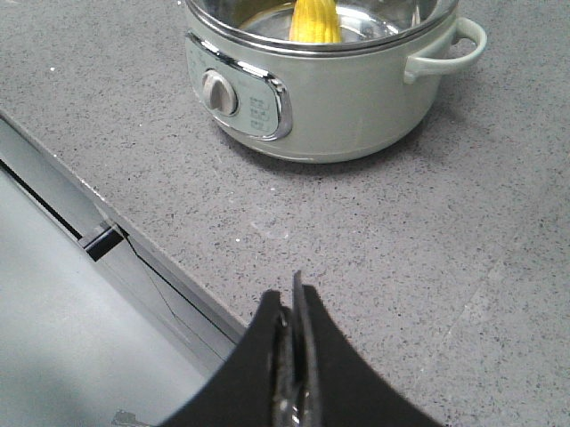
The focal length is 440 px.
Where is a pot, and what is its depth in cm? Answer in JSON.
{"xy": [312, 102], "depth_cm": 34.2}
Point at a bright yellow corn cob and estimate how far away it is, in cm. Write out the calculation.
Location: (315, 20)
Edge pixels: (292, 21), (338, 21)
Size in pixels = 338 - 292 = 46 px
Real size ≈ 4.4 cm
Distance = focal length × real size / size in pixels = 440 × 4.4 / 46 = 42.1 cm
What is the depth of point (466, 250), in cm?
36.9
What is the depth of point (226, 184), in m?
0.418
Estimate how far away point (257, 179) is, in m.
0.421
